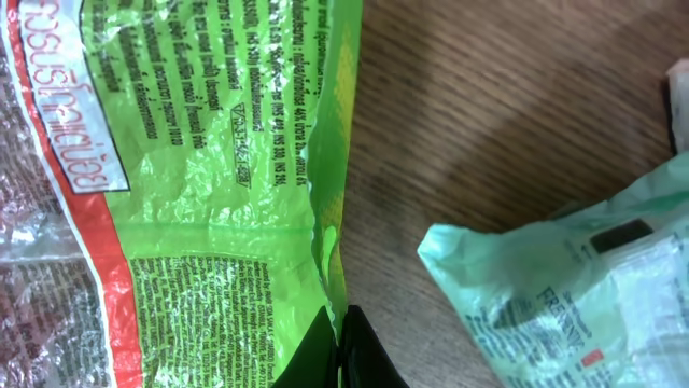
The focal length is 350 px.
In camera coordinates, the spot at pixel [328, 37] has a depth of 90 mm.
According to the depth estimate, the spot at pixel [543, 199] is 105 mm from the camera.
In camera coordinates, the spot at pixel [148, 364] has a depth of 120 mm.
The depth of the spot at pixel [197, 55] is 93 mm.
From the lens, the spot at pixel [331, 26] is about 90 mm away.
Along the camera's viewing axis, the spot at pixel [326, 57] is 91 mm out.
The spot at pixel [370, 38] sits 94 mm from the camera.
